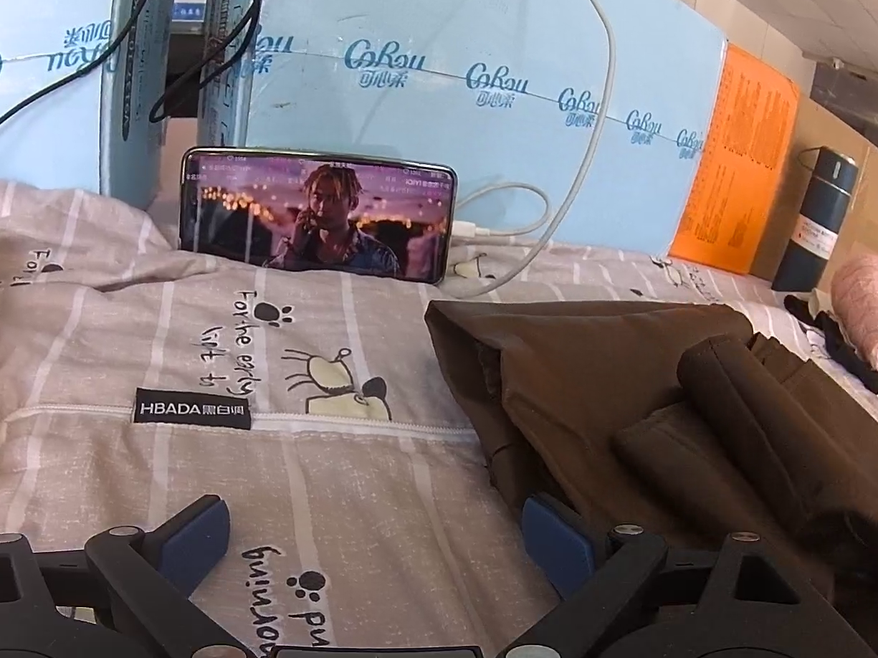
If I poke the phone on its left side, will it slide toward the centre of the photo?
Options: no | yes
yes
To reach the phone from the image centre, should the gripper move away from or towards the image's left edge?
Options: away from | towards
towards
